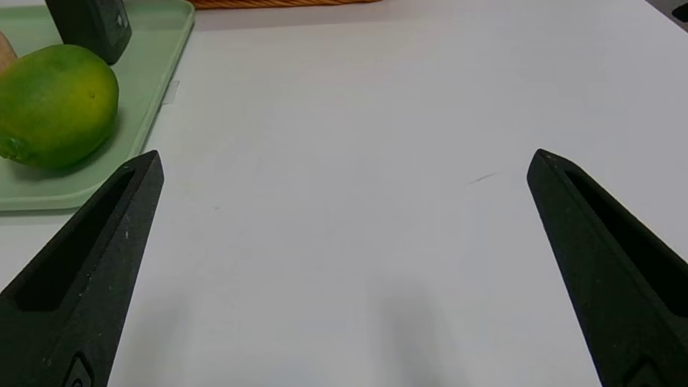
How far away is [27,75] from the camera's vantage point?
23.5cm

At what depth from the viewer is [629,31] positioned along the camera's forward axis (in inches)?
15.91

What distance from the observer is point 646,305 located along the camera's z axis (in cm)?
8.4

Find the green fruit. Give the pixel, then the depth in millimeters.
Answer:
(51, 104), 235 millimeters

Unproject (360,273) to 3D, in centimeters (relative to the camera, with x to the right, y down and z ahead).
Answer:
(0.7, 3.5, 21.6)

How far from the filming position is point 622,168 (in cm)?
27.2

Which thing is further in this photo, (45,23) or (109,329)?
(45,23)

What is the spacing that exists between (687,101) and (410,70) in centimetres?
17.7

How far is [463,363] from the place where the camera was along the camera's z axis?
0.18 metres

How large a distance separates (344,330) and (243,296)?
46 millimetres

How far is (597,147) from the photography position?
28.6 cm

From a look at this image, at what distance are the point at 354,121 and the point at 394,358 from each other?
162mm

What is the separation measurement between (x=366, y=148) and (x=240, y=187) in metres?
0.08

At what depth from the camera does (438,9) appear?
0.44m

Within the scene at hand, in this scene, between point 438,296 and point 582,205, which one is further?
point 438,296

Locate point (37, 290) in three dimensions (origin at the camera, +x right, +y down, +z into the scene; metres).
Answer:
(-0.054, 0.017, 0.079)

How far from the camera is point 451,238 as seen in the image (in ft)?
0.76

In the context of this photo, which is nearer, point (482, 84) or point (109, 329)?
point (109, 329)
